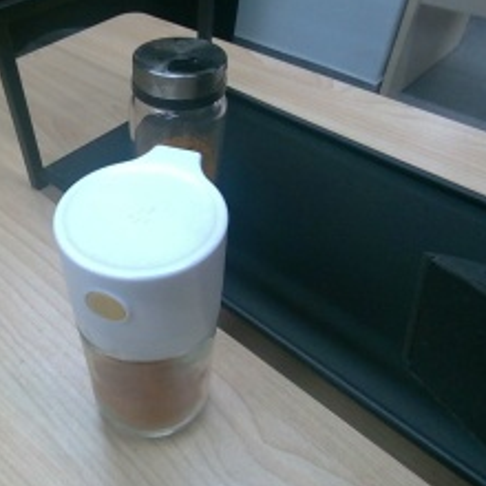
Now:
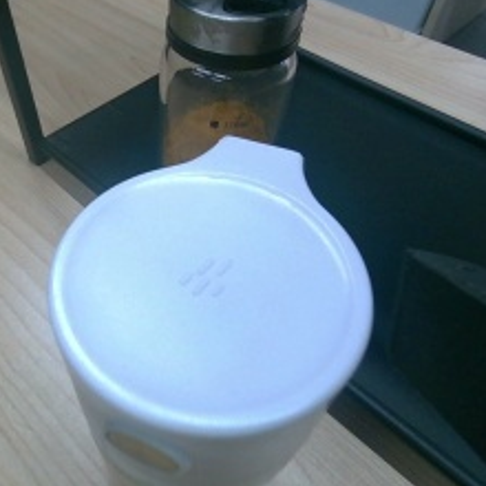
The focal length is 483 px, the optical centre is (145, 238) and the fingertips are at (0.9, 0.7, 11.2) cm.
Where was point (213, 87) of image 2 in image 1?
[166, 120]
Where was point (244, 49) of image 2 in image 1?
[185, 96]
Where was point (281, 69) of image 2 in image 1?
[215, 108]
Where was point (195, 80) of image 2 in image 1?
[156, 120]
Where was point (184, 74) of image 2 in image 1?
[150, 116]
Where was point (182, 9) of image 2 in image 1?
[141, 71]
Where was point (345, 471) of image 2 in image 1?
[271, 396]
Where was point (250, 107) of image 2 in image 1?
[198, 138]
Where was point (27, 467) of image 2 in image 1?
[34, 401]
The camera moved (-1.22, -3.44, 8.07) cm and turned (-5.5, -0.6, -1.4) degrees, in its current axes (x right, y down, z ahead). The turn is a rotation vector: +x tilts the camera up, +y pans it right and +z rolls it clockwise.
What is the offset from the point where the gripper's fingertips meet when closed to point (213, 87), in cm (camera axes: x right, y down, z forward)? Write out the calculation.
Match in image 1: (166, 120)
Lens distortion: small
With the camera's turn undone = (166, 120) rotated by (5.5, 0.6, 1.4) degrees = (175, 70)
Disparity in x = 175 - 213 = -38 px
Pixels from centre = 175 - 145 = 30 px
Depth = (focal length · move right - pixels from centre · move ahead) / disparity = (483 · (-1.22) - 30 · 8.07) / (-38) = (-589.26 - 242.1) / (-38) = -831.36 / (-38) = 21.9 cm
Right of the camera = (x - centre x) · depth / focal length = (213 - 145) · 21.9 / 483 = 3.1 cm
Down from the camera = (y - centre y) · depth / focal length = (87 - 238) · 21.9 / 483 = -6.8 cm
Offset = (right, down, depth) - fingertips = (3.1, -6.8, 21.9) - (0.9, 0.7, 11.2) = (2.2, -7.5, 10.7) cm
Between the fingers? no
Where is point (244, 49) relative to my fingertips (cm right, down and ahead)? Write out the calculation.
Match in image 1: (185, 96)
Lens distortion: small
With the camera's turn undone = (185, 96) rotated by (5.5, 0.6, 1.4) degrees = (196, 45)
Disparity in x = 196 - 244 = -48 px
Pixels from centre = 196 - 145 = 51 px
Depth = (focal length · move right - pixels from centre · move ahead) / disparity = (483 · (-1.22) - 51 · 8.07) / (-48) = (-589.26 - 411.57) / (-48) = -1000.83 / (-48) = 20.9 cm
Right of the camera = (x - centre x) · depth / focal length = (244 - 145) · 20.9 / 483 = 4.3 cm
Down from the camera = (y - centre y) · depth / focal length = (49 - 238) · 20.9 / 483 = -8.2 cm
Offset = (right, down, depth) - fingertips = (4.3, -8.2, 20.9) - (0.9, 0.7, 11.2) = (3.4, -8.9, 9.7) cm
Between the fingers? no
